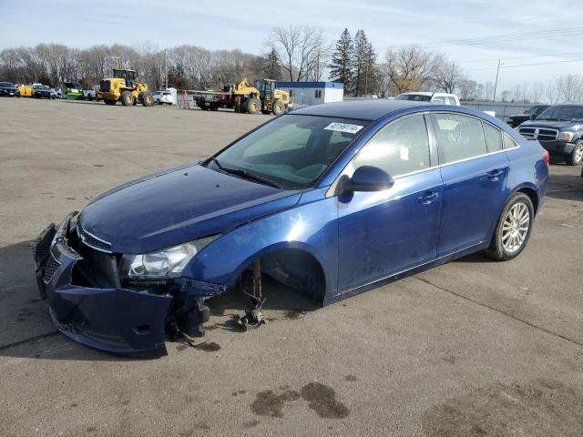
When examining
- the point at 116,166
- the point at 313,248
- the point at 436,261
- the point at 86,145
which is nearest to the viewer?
the point at 313,248

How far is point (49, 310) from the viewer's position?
336 cm

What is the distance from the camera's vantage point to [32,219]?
5816 millimetres

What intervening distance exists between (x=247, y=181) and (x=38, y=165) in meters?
8.00

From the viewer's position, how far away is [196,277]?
2764 millimetres

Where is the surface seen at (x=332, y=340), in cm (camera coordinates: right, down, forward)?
(29, 84, 323)

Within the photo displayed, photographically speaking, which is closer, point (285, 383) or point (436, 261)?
point (285, 383)

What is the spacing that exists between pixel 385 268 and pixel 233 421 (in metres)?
1.70

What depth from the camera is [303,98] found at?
2559 inches

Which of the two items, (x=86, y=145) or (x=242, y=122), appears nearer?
(x=86, y=145)

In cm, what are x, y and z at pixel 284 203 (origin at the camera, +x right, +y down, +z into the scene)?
(-4, -10, 307)

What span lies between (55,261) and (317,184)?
180 centimetres

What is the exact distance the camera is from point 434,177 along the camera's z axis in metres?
3.80

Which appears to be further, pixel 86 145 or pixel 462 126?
pixel 86 145

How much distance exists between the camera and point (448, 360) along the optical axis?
303 cm

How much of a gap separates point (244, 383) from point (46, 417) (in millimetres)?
1044

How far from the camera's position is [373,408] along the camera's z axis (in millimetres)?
2559

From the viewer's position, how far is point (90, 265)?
300cm

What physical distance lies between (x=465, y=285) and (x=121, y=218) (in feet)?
9.79

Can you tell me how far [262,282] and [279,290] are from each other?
0.61 ft

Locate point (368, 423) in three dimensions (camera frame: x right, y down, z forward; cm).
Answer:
(40, 108, 245)

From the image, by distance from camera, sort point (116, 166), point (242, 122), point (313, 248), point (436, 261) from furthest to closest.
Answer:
1. point (242, 122)
2. point (116, 166)
3. point (436, 261)
4. point (313, 248)

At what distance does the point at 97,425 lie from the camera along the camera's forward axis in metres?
2.37
